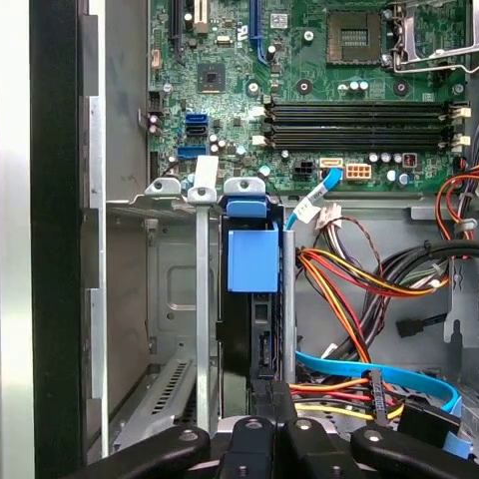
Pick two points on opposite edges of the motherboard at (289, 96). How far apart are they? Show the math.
True size ~ 24.4 cm
Edges: (150, 96), (465, 96)
Apparent size = 465 - 150 = 315 px
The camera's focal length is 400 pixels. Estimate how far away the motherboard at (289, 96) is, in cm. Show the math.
Distance from the camera = focal length * true size / apparent size = 400 * 24.4 / 315 = 31.0 cm
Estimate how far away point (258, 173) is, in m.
0.299
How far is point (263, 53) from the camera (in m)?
0.304
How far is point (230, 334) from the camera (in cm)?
17.2
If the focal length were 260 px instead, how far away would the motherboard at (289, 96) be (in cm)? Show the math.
Distance from the camera = focal length * true size / apparent size = 260 * 24.4 / 315 = 20.1 cm
